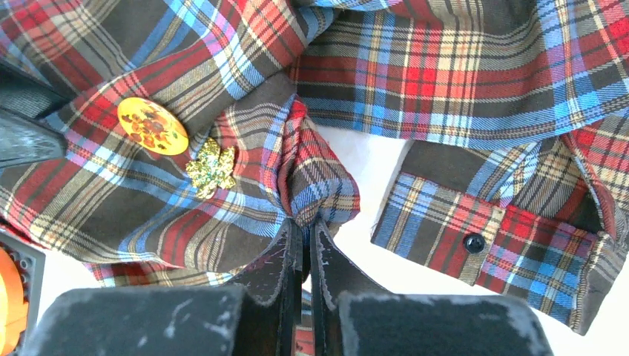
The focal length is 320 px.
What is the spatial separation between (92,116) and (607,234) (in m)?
0.301

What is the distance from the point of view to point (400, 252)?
214 millimetres

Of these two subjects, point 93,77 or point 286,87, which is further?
point 93,77

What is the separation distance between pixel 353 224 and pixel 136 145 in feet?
0.503

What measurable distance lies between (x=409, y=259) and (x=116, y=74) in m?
0.226

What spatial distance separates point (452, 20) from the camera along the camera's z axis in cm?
18.3

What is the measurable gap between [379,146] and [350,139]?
0.020 m

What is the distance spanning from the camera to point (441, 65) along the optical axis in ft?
0.626

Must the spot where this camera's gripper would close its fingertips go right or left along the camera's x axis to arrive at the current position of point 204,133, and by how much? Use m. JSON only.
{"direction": "left", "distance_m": 0.065}

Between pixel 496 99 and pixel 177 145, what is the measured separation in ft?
0.627

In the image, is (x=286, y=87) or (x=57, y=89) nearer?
(x=286, y=87)

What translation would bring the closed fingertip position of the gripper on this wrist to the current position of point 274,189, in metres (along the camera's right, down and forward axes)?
(-0.015, -0.016, 0.001)

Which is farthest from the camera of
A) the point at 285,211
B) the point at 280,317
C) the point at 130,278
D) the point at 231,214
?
the point at 130,278

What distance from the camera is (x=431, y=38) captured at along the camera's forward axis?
0.624ft

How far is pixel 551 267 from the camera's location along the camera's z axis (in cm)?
18.8

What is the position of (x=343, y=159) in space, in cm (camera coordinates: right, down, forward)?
(2.0, -1.5, 22.3)

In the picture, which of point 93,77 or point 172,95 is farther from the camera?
point 93,77

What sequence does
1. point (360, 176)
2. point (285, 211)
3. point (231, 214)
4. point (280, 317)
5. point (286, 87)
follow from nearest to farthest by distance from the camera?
point (280, 317) → point (285, 211) → point (286, 87) → point (231, 214) → point (360, 176)

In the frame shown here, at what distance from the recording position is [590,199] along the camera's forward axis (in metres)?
0.183

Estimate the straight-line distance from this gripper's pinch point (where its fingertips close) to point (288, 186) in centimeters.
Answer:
2.0

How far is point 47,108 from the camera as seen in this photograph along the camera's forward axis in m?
0.193

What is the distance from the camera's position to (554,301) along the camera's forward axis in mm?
187

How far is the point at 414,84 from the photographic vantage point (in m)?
0.197

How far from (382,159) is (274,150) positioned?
0.291 feet

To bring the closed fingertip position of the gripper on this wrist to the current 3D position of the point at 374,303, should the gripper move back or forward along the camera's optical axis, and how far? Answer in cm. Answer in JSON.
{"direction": "back", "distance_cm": 11.6}

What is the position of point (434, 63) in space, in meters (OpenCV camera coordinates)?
(0.072, -0.070, 0.192)

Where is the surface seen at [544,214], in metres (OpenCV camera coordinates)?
(0.138, 0.021, 0.191)
